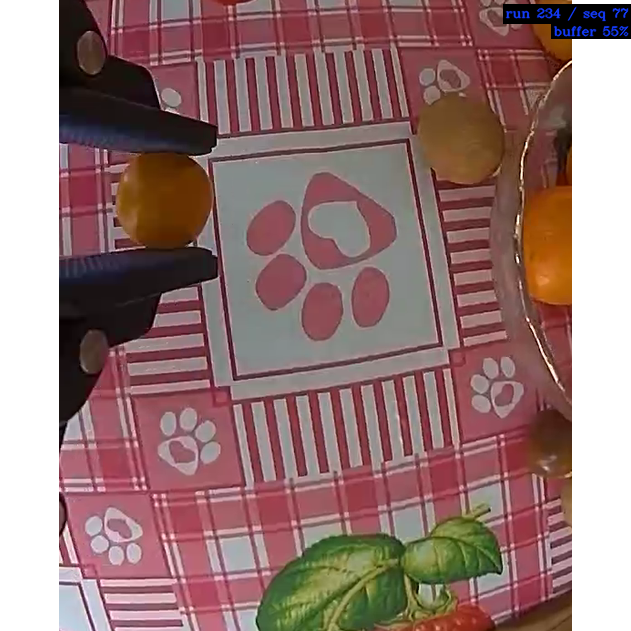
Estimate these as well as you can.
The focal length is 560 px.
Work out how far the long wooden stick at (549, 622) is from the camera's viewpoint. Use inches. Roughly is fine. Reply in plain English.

6 inches, roughly.

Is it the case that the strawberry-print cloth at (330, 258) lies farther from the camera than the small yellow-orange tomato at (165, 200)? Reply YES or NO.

YES

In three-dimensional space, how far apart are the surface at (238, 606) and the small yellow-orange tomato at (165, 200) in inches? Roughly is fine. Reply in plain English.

5 inches

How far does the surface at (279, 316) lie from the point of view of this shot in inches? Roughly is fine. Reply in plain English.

It's 6 inches away.

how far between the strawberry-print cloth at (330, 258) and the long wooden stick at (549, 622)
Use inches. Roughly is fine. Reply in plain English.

Around 6 inches, point to point.

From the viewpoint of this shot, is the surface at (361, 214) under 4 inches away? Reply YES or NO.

NO

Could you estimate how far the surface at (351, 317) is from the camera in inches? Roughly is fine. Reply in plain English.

Estimated at 6 inches.

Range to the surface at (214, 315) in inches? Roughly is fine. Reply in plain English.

About 6 inches.

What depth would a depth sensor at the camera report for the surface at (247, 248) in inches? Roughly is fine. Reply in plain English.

It's roughly 6 inches from the lens.

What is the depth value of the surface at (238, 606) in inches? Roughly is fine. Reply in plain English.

Estimated at 6 inches.

